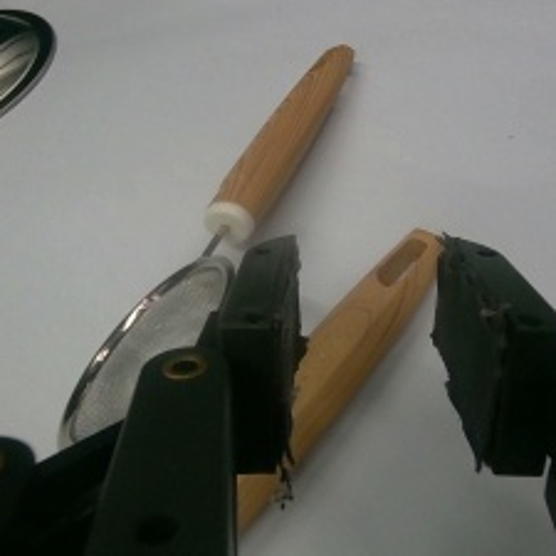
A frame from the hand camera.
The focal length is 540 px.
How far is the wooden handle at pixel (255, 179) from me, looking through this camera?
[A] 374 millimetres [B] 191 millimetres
B
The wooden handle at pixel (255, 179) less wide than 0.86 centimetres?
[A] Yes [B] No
B
